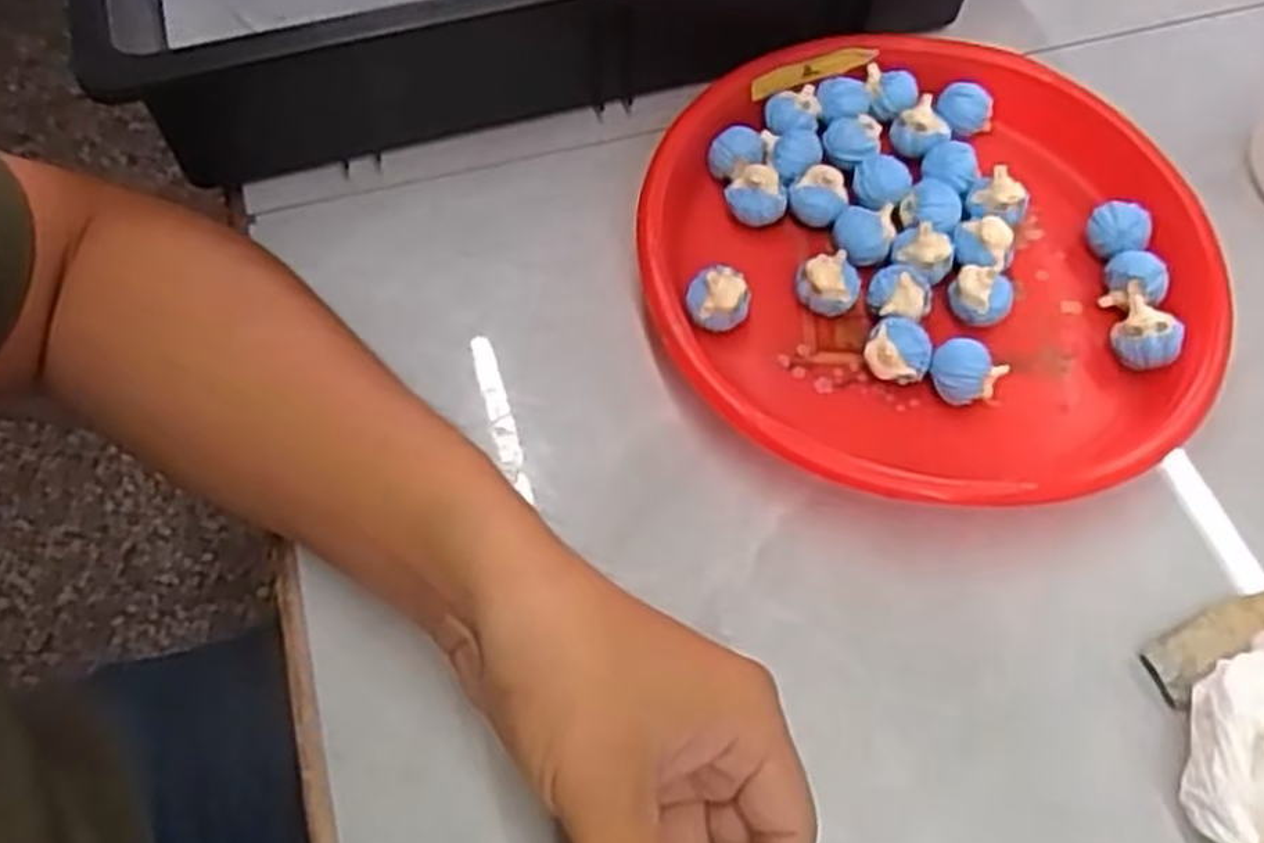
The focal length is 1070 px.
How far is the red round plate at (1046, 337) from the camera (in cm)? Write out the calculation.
Opposite edges: (637, 277), (1231, 281)
Actual size ≈ 26.9 cm
Size in the image = sqrt((1231 - 637)^2 + (281 - 277)^2) = 594 px
Depth = focal length * actual size / size in the image = 1070 * 26.9 / 594 = 48.5 cm
